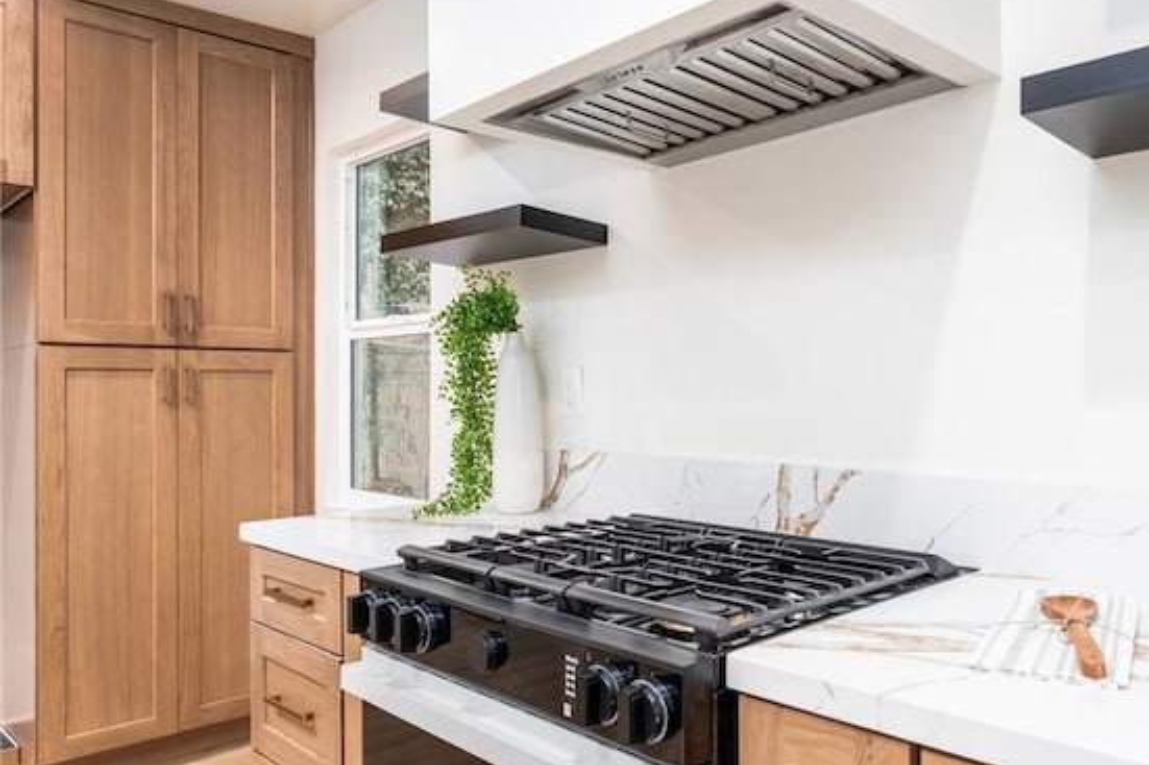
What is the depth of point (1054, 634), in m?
1.002
